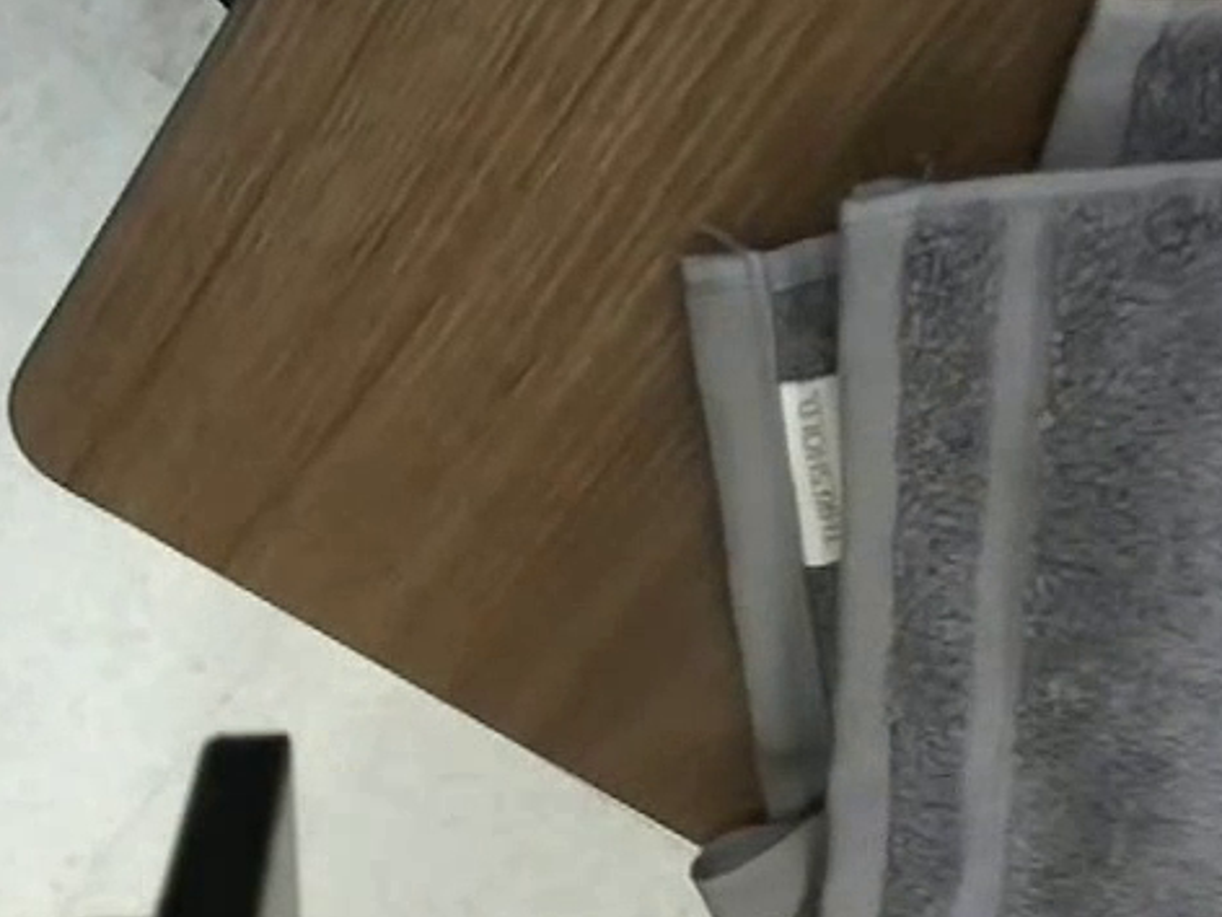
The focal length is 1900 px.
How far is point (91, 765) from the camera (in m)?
1.232
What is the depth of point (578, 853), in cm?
127.5
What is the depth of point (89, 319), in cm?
36.3
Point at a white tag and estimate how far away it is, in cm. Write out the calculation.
Position in the image: (811, 395)
Edge pixels: (809, 379), (814, 566)
Span in pixels = √((814 − 809)² + (566 − 379)²) = 187 px
Real span ≈ 3.9 cm
Depth = focal length × real span ÷ span in pixels = 1900 × 3.9 ÷ 187 = 39.6 cm
